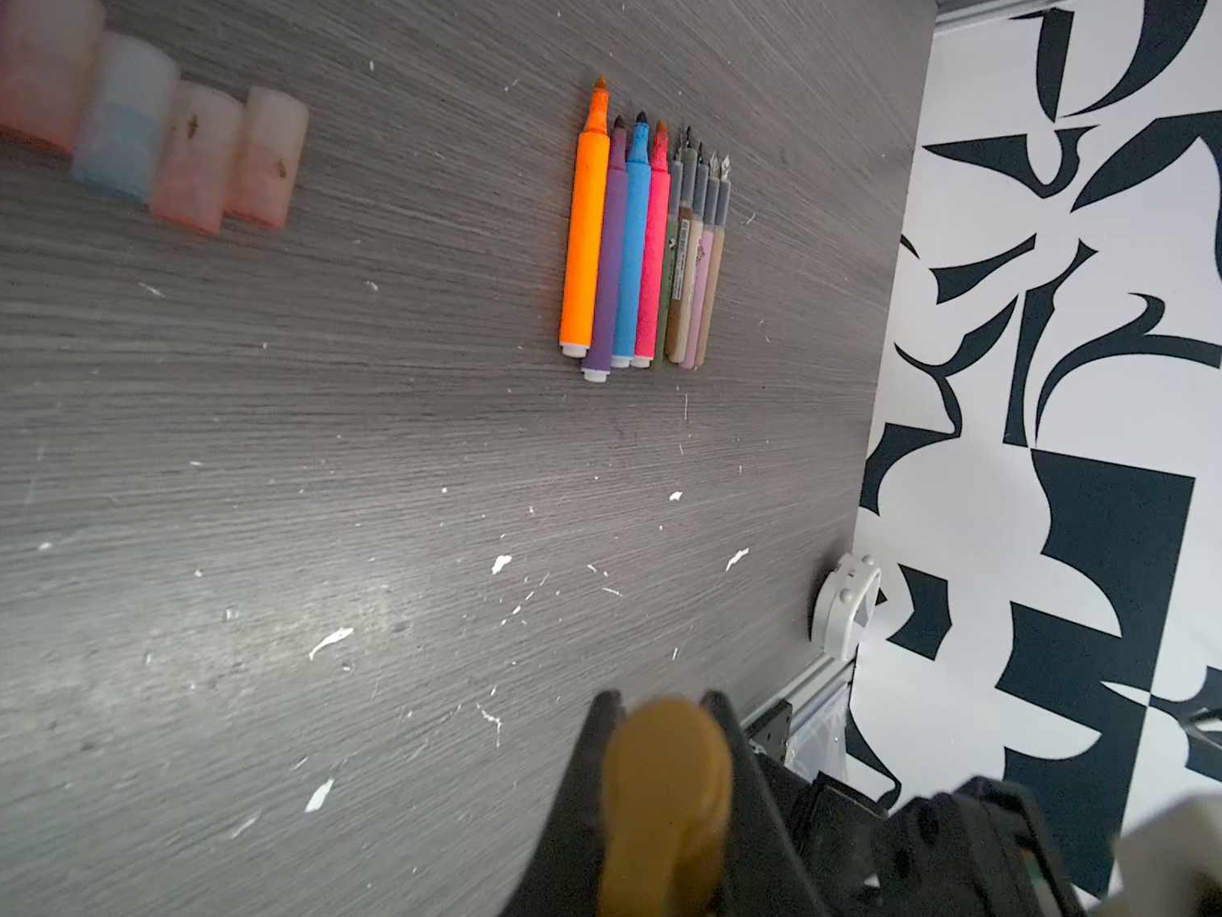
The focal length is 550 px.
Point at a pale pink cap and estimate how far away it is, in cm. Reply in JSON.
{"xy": [274, 113], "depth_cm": 16.4}
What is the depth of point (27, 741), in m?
0.15
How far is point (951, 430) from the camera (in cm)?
66.5
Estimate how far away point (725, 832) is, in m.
0.06
